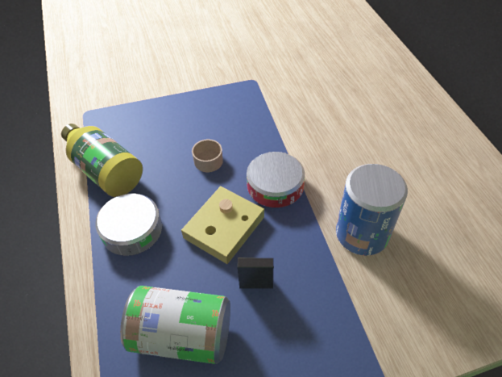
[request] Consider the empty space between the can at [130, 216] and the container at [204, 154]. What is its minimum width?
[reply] roughly 0.10 metres
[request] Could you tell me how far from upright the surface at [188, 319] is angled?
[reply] roughly 79 deg
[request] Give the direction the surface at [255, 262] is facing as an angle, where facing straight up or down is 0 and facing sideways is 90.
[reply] roughly 0 deg
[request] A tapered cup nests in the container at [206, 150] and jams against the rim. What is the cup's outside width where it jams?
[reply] roughly 0.04 metres
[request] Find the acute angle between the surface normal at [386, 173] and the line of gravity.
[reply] roughly 0 deg
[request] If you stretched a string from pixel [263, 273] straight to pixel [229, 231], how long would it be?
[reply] roughly 0.09 metres
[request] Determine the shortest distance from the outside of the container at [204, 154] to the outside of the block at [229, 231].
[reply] roughly 0.05 metres
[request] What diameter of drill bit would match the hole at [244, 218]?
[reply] roughly 0.01 metres
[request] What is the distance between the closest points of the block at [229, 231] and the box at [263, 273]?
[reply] roughly 0.03 metres
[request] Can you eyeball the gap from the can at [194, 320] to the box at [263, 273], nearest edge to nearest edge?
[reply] roughly 0.03 metres
